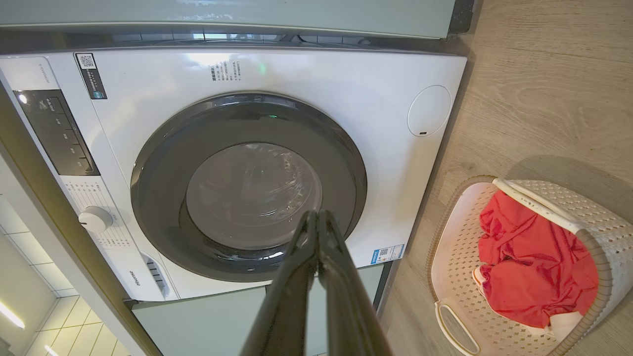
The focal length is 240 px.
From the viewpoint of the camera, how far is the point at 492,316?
439 mm

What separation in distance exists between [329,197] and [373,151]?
14.6 centimetres

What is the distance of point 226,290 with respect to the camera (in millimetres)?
680

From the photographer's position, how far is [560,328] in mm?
334

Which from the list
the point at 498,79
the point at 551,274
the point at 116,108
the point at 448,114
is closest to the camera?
the point at 551,274

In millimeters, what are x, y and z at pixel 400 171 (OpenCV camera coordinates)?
(215, -13, 608)

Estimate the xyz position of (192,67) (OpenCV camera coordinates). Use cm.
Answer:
(-20.3, -18.1, 40.4)

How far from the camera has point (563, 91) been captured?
1.210 ft

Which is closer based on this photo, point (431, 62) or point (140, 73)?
point (140, 73)

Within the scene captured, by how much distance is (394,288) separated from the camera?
93.7cm

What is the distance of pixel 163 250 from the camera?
1.723 feet

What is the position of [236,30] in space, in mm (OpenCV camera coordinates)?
(-132, -246, 407)

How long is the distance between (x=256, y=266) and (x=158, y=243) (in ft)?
0.78

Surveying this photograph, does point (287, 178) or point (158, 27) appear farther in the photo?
point (287, 178)

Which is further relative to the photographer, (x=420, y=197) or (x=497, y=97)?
(x=420, y=197)

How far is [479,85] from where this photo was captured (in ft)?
1.69

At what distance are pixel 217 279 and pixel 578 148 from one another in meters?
0.76

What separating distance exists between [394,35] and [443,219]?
360mm

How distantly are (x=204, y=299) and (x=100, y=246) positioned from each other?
297 millimetres

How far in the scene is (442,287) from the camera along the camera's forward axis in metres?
0.49

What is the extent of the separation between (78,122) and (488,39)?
78.7cm

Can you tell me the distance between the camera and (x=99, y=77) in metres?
0.38

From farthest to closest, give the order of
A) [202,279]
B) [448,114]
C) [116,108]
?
[202,279] → [448,114] → [116,108]
